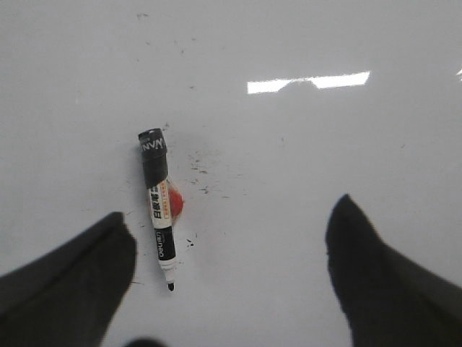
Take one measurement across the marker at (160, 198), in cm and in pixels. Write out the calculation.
Actual size ≈ 13.8 cm
Opposite edges: (150, 129), (173, 288)
Size in the image = √((173 − 150)² + (288 − 129)²) = 161 px
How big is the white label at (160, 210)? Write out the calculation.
Actual size ≈ 3.6 cm
Opposite edges: (157, 185), (162, 227)
Size in the image = √((162 − 157)² + (227 − 185)²) = 42 px
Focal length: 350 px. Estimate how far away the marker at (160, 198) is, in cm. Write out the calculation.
Depth = focal length × actual size ÷ size in the image = 350 × 13.8 ÷ 161 = 30.0 cm
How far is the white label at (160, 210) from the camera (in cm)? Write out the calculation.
Depth = focal length × actual size ÷ size in the image = 350 × 3.6 ÷ 42 = 30.0 cm
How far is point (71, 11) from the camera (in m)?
0.292
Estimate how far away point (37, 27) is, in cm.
29.3
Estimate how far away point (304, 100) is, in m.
0.306
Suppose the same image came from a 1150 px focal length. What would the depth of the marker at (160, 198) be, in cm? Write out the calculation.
Depth = focal length × actual size ÷ size in the image = 1150 × 13.8 ÷ 161 = 98.6 cm
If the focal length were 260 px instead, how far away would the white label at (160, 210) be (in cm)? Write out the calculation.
Depth = focal length × actual size ÷ size in the image = 260 × 3.6 ÷ 42 = 22.3 cm
